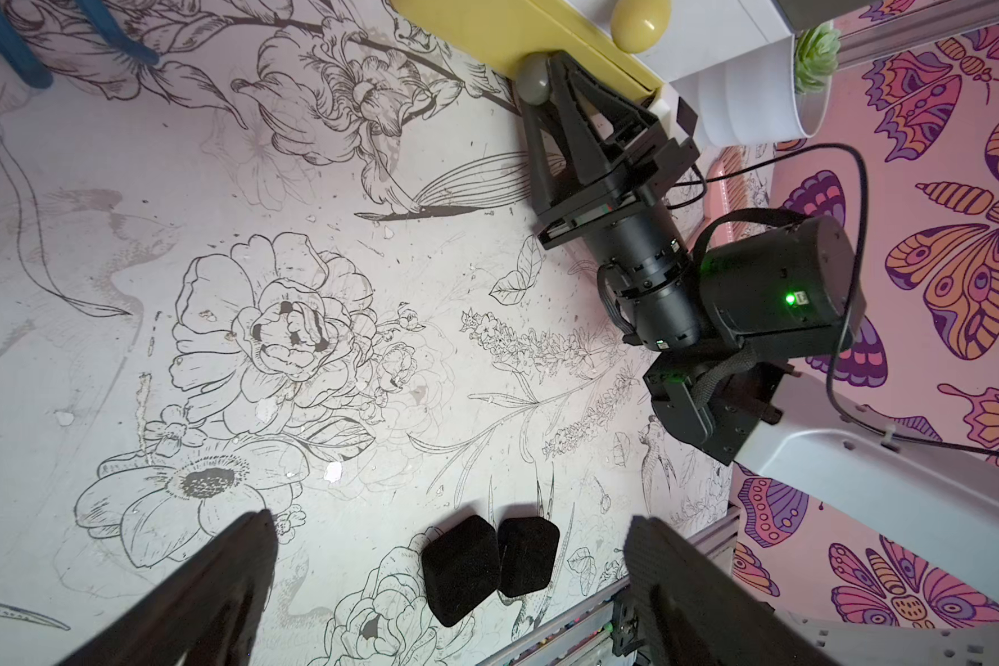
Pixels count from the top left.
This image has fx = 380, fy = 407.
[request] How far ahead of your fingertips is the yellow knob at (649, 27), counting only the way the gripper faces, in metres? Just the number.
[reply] 0.172
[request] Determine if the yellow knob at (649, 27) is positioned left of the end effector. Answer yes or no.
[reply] no
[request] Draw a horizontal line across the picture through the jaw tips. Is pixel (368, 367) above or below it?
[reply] above
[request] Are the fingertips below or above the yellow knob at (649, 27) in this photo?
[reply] below
